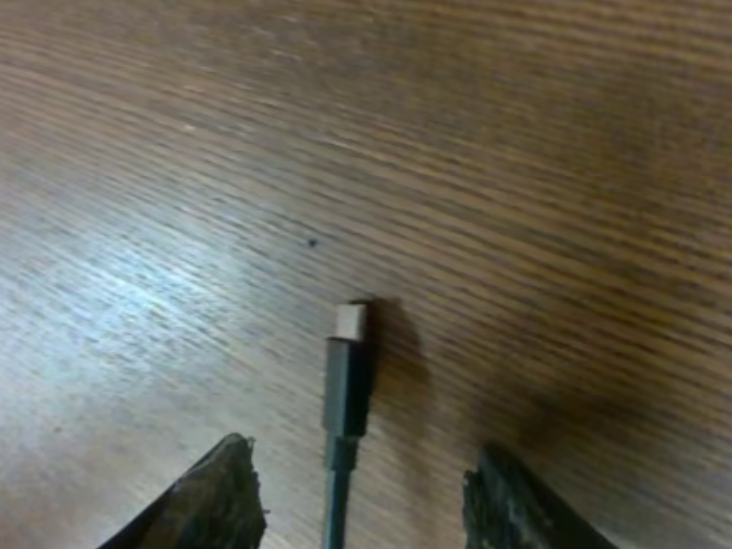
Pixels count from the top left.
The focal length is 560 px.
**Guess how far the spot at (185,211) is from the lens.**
Roughly 13.3 cm from the viewpoint.

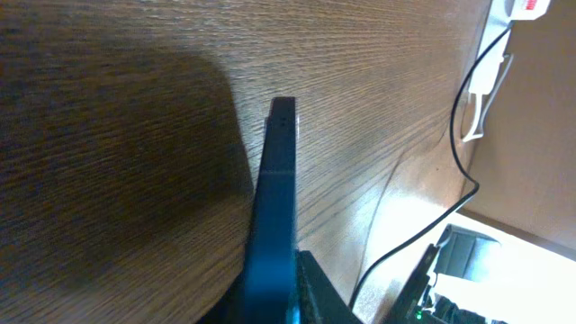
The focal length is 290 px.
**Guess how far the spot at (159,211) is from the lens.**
Roughly 9.2 cm from the viewpoint.

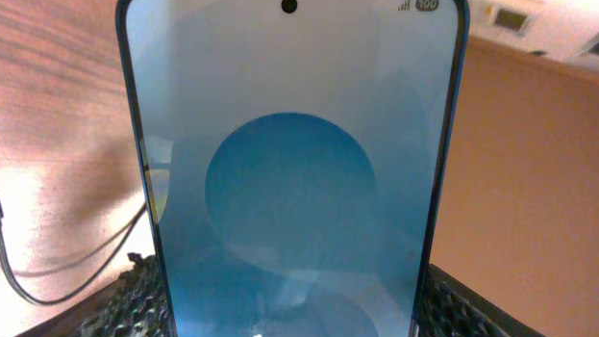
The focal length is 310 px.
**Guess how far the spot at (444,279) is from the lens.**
Roughly 8.2 cm from the viewpoint.

